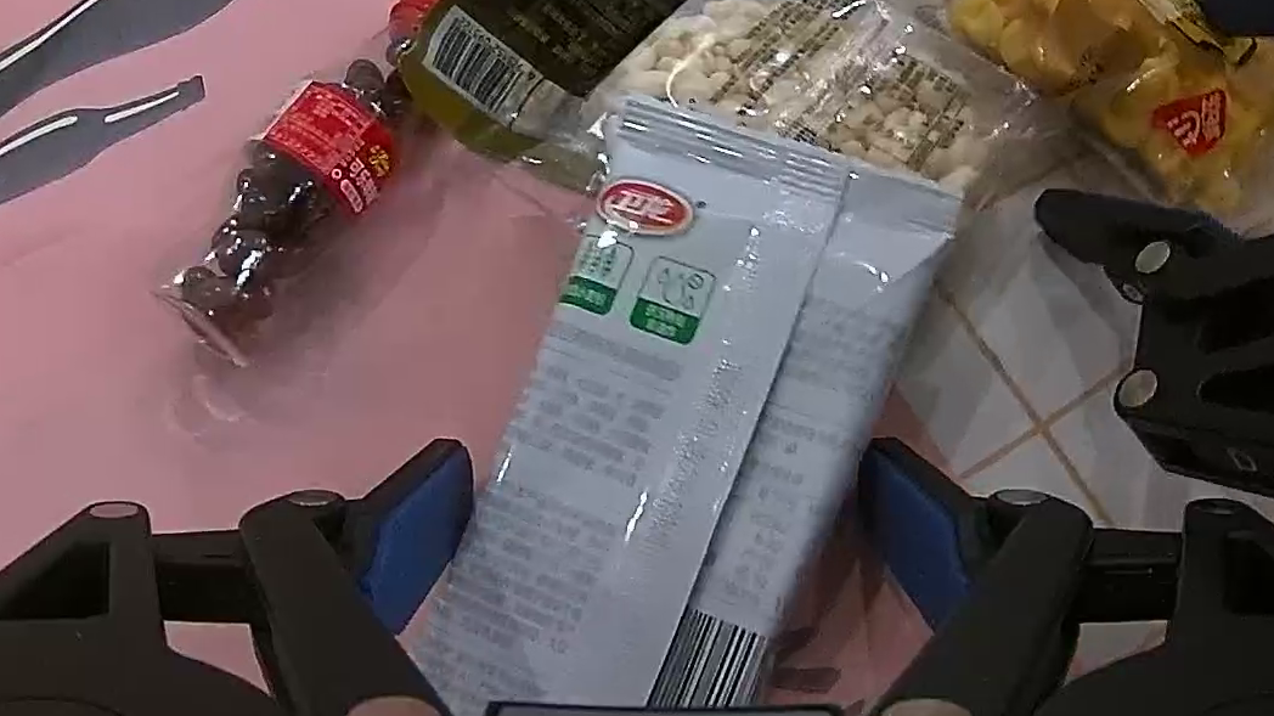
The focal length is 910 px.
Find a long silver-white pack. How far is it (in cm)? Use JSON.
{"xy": [561, 601], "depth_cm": 13.6}
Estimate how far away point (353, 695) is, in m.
0.06
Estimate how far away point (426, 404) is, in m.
0.17
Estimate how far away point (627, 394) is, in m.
0.15
